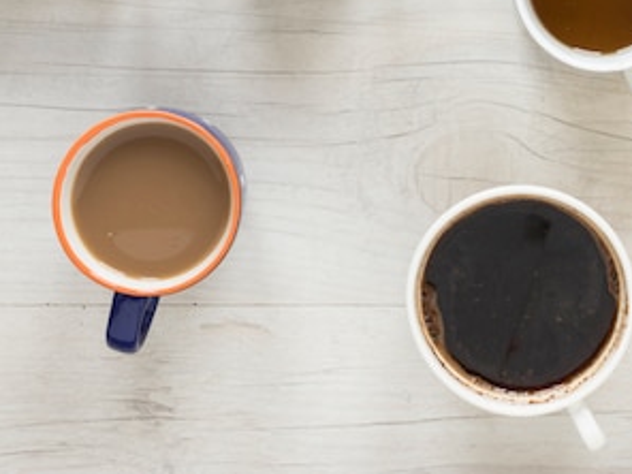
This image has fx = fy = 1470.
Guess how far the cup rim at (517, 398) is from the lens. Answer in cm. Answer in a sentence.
From where the picture was taken, the cup rim at (517, 398) is about 61.8 cm away.

